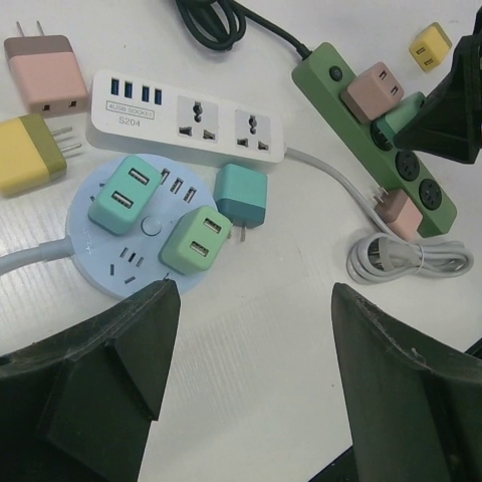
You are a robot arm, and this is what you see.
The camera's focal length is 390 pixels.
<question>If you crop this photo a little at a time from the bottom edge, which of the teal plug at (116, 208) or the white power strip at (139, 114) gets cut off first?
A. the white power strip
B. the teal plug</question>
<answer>B. the teal plug</answer>
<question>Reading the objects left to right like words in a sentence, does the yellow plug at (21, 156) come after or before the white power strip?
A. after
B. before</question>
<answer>B. before</answer>
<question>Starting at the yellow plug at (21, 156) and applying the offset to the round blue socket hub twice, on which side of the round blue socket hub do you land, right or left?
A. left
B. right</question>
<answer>B. right</answer>
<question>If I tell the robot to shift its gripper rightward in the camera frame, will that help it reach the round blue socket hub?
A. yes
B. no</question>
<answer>B. no</answer>
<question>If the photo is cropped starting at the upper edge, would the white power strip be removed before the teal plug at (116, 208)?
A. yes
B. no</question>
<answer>A. yes</answer>
